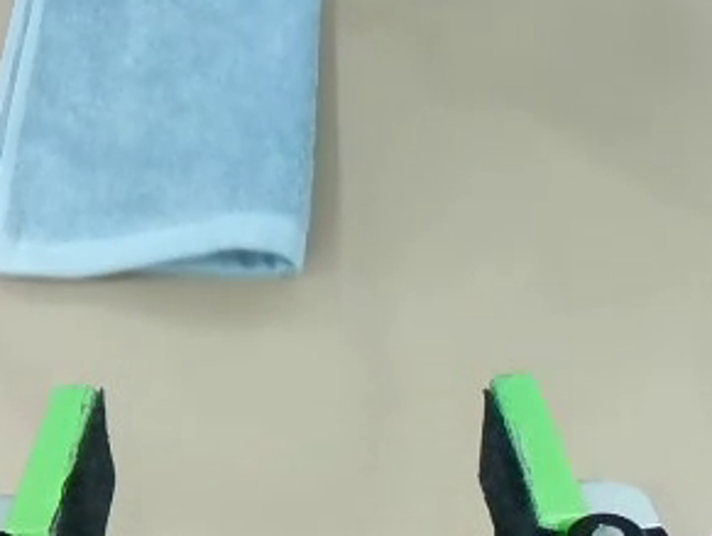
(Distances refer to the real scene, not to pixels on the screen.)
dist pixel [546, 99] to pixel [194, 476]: 256 millimetres
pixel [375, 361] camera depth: 397 millimetres
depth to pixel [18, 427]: 381 millimetres
